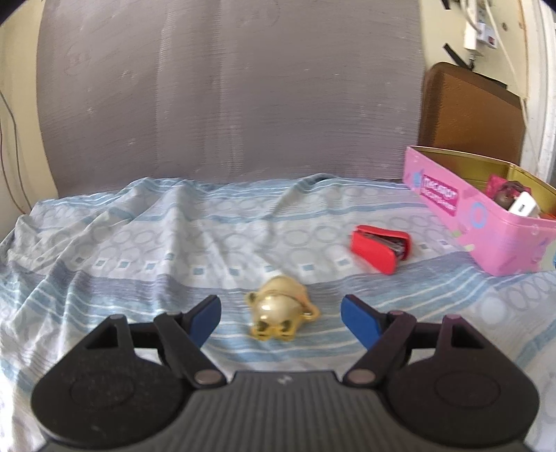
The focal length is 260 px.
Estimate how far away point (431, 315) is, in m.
0.18
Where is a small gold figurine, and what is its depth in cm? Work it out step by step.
Position in the image: (280, 307)
Edge pixels: (261, 286), (294, 336)
Size in the image = sqrt((294 - 261)**2 + (336 - 286)**2) = 60 px
True size ~ 4.0 cm
Distance = focal length * true size / size in the image = 260 * 4.0 / 60 = 17.3 cm
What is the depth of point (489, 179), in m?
0.36
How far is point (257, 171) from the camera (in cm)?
44.6
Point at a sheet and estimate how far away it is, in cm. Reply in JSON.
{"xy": [138, 236], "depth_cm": 27.7}
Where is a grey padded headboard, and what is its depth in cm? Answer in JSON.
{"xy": [225, 86], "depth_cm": 36.1}
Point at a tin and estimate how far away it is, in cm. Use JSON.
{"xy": [487, 222], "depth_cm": 21.0}
